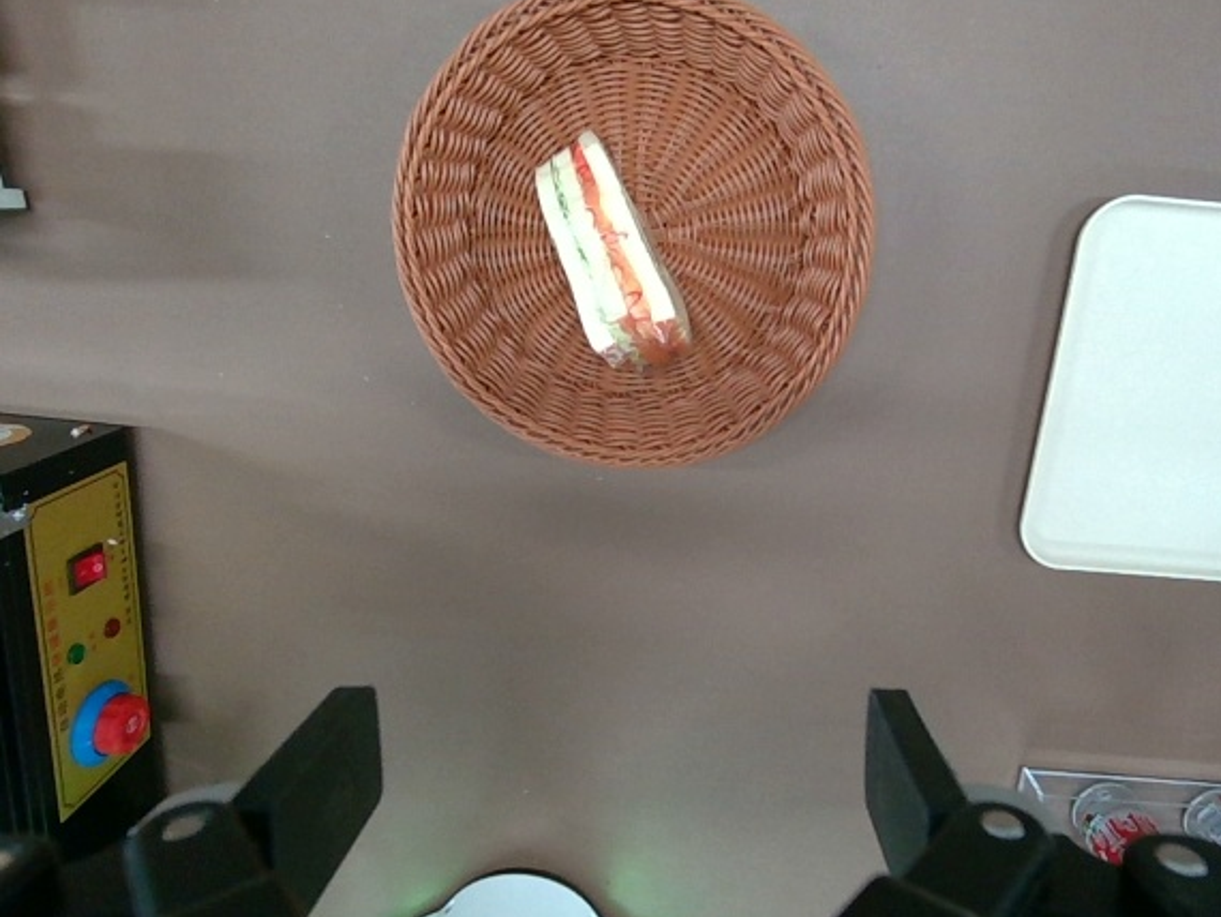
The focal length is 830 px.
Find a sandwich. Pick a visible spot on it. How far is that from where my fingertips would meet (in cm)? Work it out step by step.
Where the fingertips would meet: at (629, 701), depth ≈ 16.3 cm
Sandwich: at (611, 256), depth ≈ 46.9 cm
Forward = object depth - fingertip depth = 46.9 - 16.3 = 30.6 cm
Right of the fingertips ≈ -3.3 cm
Down from the fingertips ≈ -15.4 cm
Total distance = √(forward² + right² + down²) = √(30.6² + (-3.3)² + (-15.4)²) = 34.4 cm
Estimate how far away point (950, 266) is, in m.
0.56
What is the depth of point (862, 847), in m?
0.69
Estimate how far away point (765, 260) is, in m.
0.56
